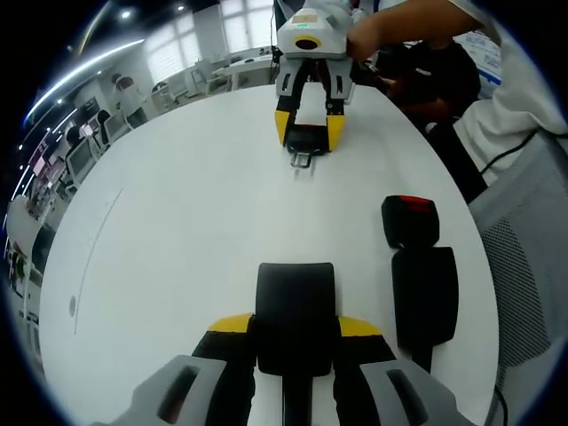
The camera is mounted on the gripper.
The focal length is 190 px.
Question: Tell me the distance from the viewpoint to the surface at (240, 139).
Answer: 274 millimetres

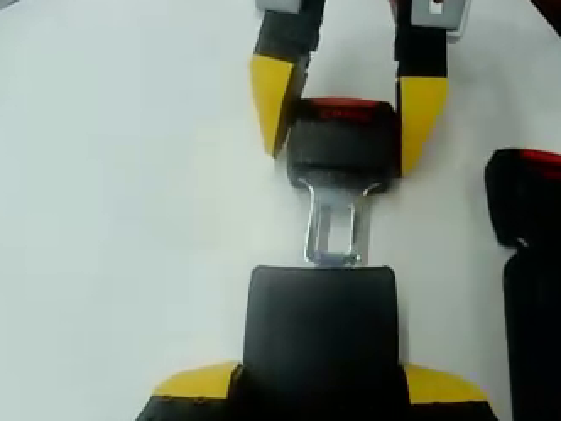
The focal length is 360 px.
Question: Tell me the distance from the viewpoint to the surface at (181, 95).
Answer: 229 millimetres

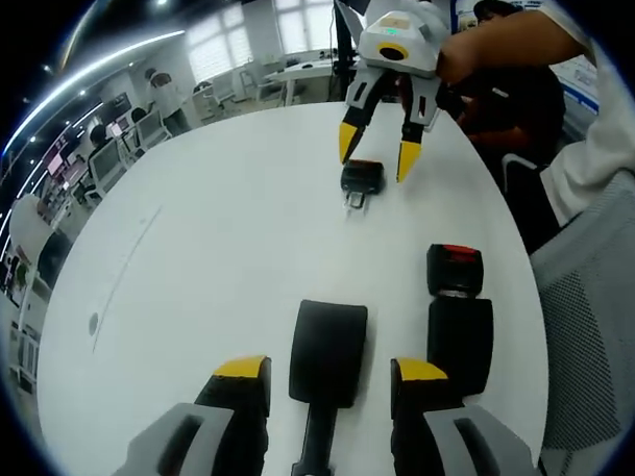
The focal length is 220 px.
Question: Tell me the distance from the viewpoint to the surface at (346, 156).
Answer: 247 millimetres

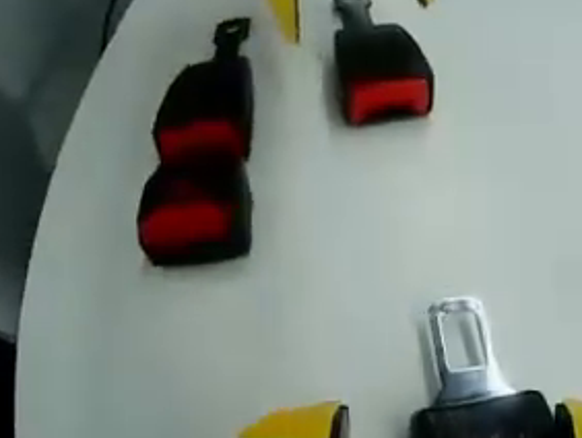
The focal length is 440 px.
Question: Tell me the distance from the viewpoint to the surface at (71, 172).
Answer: 264 millimetres

